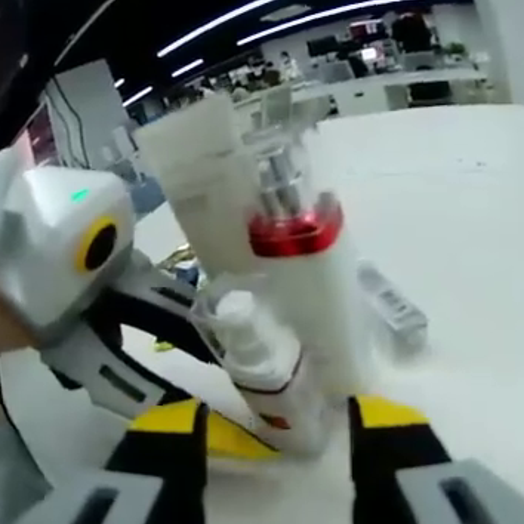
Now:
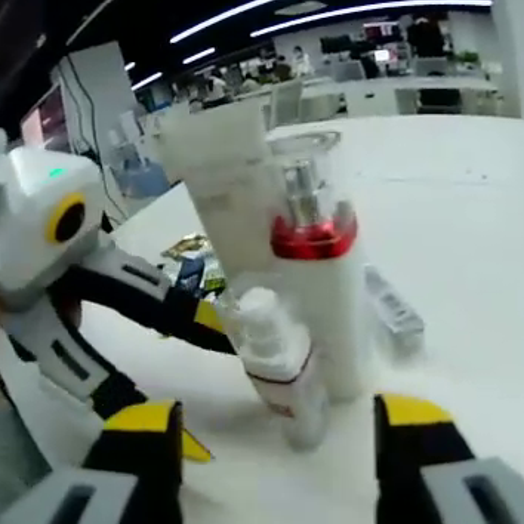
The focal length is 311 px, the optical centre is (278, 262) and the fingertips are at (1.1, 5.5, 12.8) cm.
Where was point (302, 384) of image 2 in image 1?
[295, 391]
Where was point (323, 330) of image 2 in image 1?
[313, 332]
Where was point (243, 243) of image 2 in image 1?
[222, 244]
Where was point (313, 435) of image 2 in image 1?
[314, 445]
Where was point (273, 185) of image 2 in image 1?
[246, 178]
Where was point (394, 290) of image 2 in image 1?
[393, 286]
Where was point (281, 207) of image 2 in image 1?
[257, 201]
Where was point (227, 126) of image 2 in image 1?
[196, 121]
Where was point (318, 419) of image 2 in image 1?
[318, 428]
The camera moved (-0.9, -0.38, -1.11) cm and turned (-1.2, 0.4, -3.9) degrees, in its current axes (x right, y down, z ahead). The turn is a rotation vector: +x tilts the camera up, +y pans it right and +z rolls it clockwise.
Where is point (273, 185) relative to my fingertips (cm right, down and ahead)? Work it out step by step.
Same point in image 1: (246, 178)
Lens distortion: small
Without the rotation = (246, 178) rotated by (1.2, -0.4, 3.9) degrees = (250, 169)
Shift in x = 250 - 273 = -23 px
Pixels from centre = 250 - 278 = -28 px
Depth = (focal length × move right - pixels from centre × move ahead) / shift = (311 × (-0.9) - (-28) × (-1.11)) / (-23) = (-279.9 - 31.08) / (-23) = -310.98 / (-23) = 13.5 cm
Right of the camera = (x - centre x) × depth / focal length = (273 - 278) × 13.5 / 311 = -0.2 cm
Down from the camera = (y - centre y) × depth / focal length = (185 - 262) × 13.5 / 311 = -3.3 cm
From the fingertips = (right, down, depth) - fingertips = (-0.2, -3.3, 13.5) - (1.1, 5.5, 12.8) = (-1.3, -8.8, 0.7) cm
Would closing now pinch that exact spot? no
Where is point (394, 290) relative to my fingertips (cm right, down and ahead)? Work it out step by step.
Same point in image 1: (393, 286)
Lens distortion: small
Without the rotation = (393, 286) rotated by (1.2, -0.4, 3.9) degrees = (389, 287)
Shift in x = 389 - 394 = -5 px, too small to triangulate
Estimated depth ≈ 22.8 cm
Right of the camera ≈ 9.0 cm
Down from the camera ≈ 2.2 cm
From the fingertips = (right, down, depth) - fingertips = (9.0, 2.2, 22.8) - (1.1, 5.5, 12.8) = (7.9, -3.3, 10.0) cm
Would closing now pinch that exact spot? no
